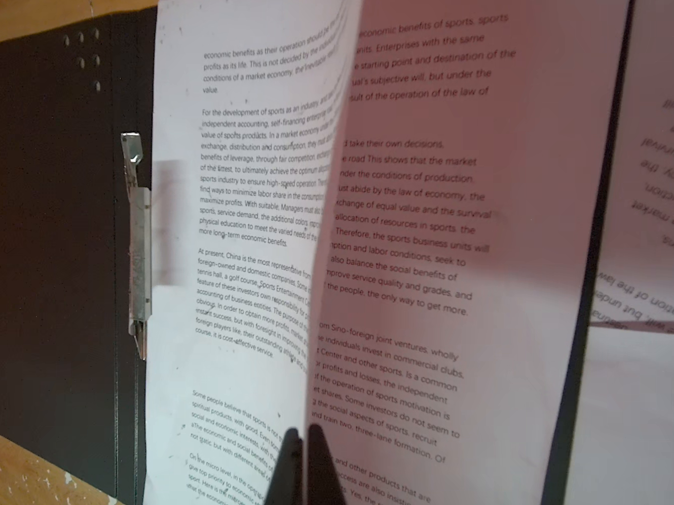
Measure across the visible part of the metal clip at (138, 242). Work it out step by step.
Real size ≈ 13.3 cm
Opposite edges: (134, 132), (143, 359)
Apparent size = √((143 - 134)² + (359 - 132)²) = 227 px
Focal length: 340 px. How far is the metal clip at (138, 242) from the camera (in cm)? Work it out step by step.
Distance from the camera = focal length × real size / apparent size = 340 × 13.3 / 227 = 19.9 cm
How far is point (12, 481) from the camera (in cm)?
30.6
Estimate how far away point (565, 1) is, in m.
0.124
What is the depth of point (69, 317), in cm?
25.2
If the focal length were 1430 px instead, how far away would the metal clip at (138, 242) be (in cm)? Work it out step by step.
Distance from the camera = focal length × real size / apparent size = 1430 × 13.3 / 227 = 83.8 cm
